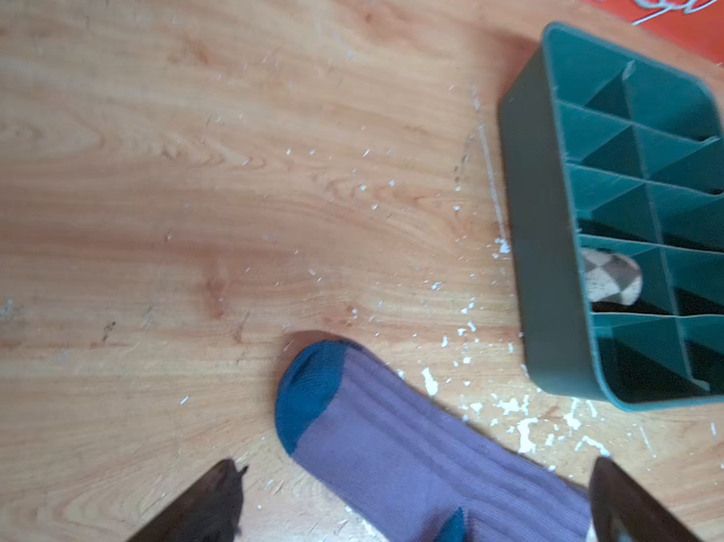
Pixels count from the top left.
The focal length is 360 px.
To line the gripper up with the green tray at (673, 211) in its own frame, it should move 29.6 centimeters to the right and 3.1 centimeters down.
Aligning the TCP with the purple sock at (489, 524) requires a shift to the right.
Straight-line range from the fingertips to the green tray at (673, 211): 43.5 centimeters.
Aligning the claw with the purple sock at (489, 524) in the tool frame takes 5.9 centimeters to the right and 18.1 centimeters down.
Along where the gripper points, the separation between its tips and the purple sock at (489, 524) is 9.3 centimeters.
